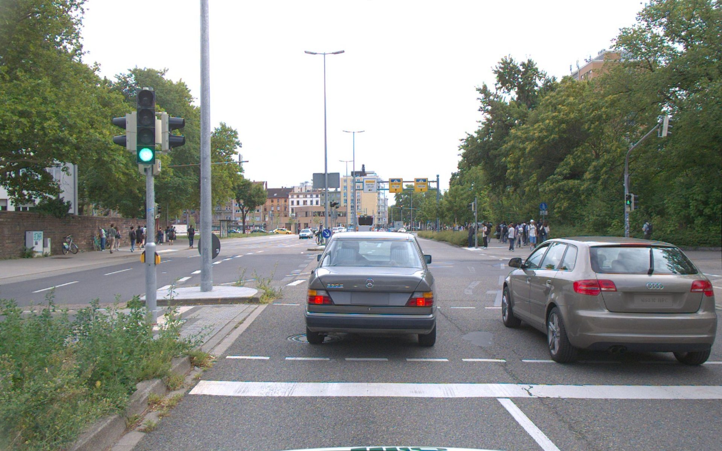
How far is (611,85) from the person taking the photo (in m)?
39.8

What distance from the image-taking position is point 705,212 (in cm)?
3534

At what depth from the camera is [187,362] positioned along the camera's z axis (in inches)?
248

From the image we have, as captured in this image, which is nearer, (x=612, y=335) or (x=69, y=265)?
(x=612, y=335)

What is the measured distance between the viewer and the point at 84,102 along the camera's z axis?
108 ft

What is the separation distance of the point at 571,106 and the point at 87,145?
3223cm

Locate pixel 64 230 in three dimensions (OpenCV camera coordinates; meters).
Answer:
(-18.49, 0.50, 37.12)

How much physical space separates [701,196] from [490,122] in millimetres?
37018

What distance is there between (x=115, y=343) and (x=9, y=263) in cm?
2729

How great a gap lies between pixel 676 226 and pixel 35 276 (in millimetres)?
33570

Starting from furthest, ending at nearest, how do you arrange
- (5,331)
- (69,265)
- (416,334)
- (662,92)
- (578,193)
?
(578,193), (662,92), (69,265), (416,334), (5,331)

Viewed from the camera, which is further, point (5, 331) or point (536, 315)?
point (536, 315)

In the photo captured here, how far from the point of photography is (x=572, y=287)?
22.3ft

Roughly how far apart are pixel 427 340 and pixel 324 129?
3283 cm

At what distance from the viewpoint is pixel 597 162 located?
4202 centimetres

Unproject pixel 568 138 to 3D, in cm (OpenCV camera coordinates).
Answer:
(1766, -692, 5318)

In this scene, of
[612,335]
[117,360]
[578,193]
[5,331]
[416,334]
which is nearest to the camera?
[5,331]

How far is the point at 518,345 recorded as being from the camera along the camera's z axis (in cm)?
816

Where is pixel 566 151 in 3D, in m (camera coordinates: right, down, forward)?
(15.62, -5.29, 47.63)

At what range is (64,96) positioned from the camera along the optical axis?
105 ft

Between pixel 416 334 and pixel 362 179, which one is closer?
pixel 416 334

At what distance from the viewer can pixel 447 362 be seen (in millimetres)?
6922

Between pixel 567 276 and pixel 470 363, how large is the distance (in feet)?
4.78
